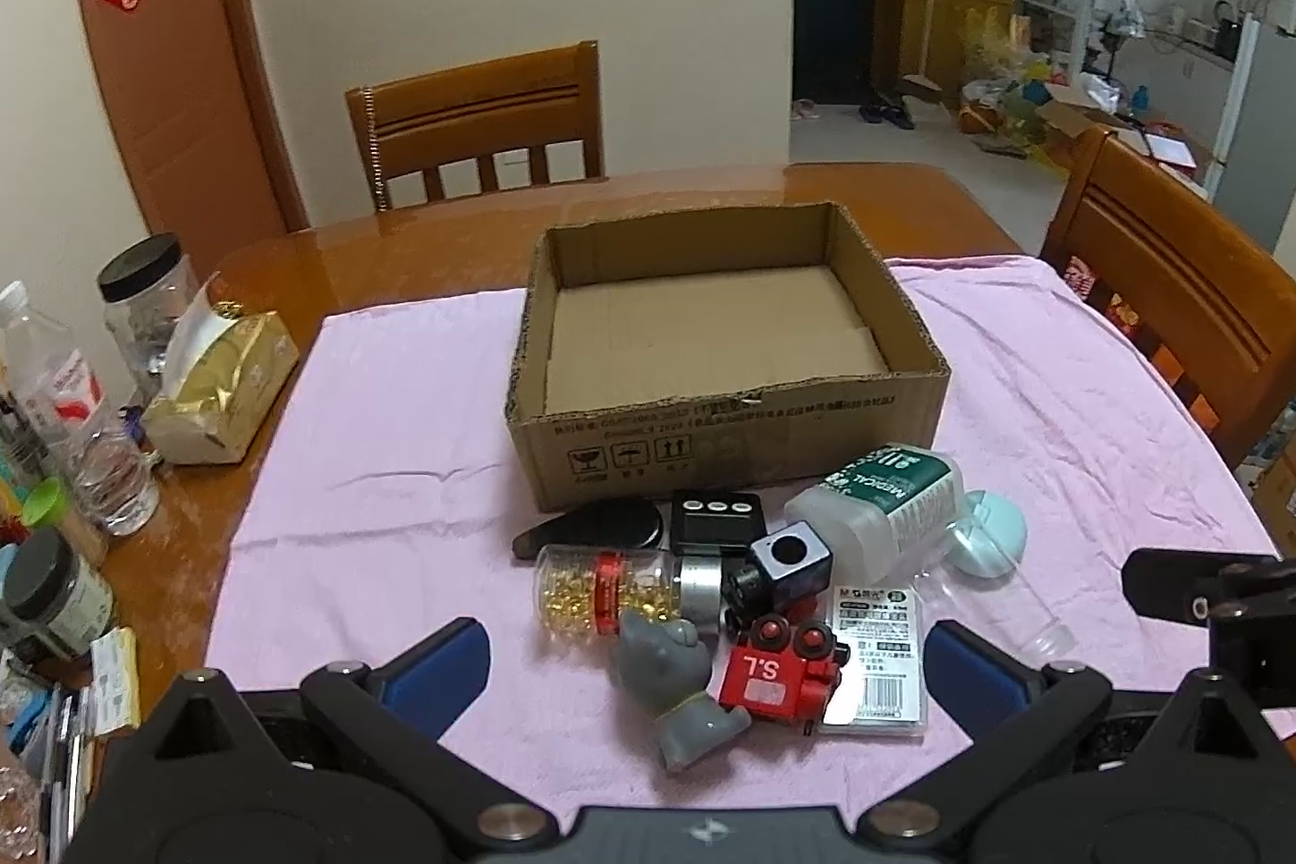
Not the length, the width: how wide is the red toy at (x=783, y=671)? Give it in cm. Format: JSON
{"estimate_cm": 5.2}

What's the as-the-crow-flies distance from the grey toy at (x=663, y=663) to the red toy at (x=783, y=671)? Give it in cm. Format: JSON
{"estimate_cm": 5.6}

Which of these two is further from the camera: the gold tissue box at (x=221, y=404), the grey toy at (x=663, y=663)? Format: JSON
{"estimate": "gold tissue box"}

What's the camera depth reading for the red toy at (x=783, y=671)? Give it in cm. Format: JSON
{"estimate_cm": 29.1}

